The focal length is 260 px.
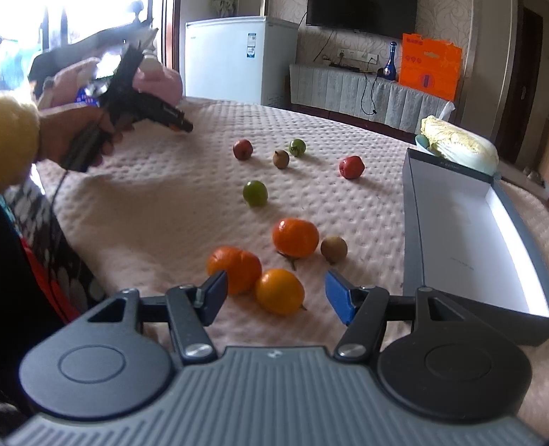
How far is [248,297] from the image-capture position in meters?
0.195

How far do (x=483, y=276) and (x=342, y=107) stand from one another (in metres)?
1.796

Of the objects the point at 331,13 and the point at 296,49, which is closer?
the point at 331,13

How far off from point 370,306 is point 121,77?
0.368 metres

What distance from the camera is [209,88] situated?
6.437 ft

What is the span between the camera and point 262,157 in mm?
401

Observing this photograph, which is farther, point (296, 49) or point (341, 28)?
point (296, 49)

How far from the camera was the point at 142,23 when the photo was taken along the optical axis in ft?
3.220

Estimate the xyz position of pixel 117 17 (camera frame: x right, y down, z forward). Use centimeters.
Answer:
(-85.8, -110.0, 88.3)

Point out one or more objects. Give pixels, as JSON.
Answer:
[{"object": "window", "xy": [56, 26]}]

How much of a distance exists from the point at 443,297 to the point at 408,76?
184.4 centimetres

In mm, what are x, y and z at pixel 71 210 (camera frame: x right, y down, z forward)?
(-254, -12, 255)

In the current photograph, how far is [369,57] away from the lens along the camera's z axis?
5.764 ft

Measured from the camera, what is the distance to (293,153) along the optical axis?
1.331 feet

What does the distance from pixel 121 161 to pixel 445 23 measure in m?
2.305

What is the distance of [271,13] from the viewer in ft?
6.282

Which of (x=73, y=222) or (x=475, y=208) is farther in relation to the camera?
(x=475, y=208)

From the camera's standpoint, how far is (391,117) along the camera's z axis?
157.6 centimetres
